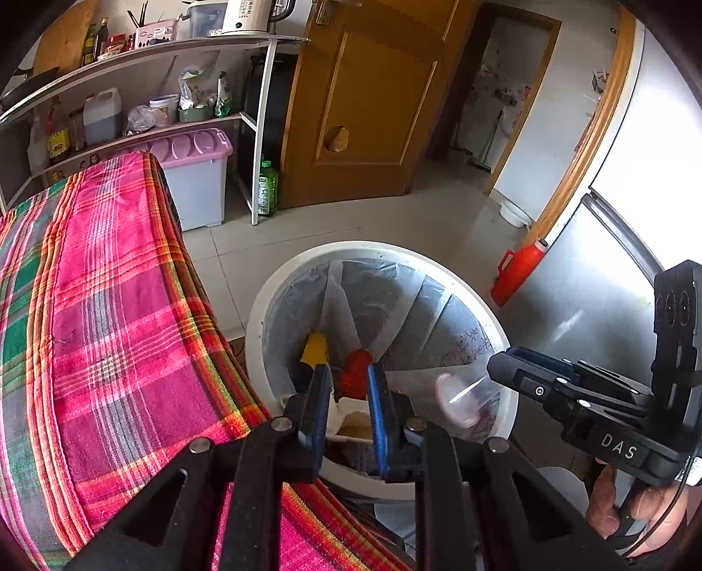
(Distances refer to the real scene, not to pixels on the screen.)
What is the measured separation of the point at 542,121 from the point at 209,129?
223.5 centimetres

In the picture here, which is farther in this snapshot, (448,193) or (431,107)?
(448,193)

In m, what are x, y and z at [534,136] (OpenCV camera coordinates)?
(1.474, -1.300, 1.431)

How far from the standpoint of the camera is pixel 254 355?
0.167m

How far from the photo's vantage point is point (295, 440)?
0.075 m

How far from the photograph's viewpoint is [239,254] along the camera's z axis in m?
0.876

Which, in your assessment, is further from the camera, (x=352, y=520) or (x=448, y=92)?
(x=448, y=92)

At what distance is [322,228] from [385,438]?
1.061m

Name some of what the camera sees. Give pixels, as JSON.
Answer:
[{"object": "table cloth", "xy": [109, 307]}]

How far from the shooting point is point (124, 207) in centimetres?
17.5

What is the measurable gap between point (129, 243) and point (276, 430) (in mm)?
182

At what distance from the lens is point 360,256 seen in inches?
10.91

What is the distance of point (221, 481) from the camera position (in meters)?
0.059

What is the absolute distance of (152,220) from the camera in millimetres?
173

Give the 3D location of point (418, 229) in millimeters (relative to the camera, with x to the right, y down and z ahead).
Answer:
(350, -358, 1262)

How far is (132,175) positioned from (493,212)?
7.195ft

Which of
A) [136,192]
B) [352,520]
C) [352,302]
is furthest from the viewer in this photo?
[352,302]

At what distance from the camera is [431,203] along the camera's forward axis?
5.018 feet
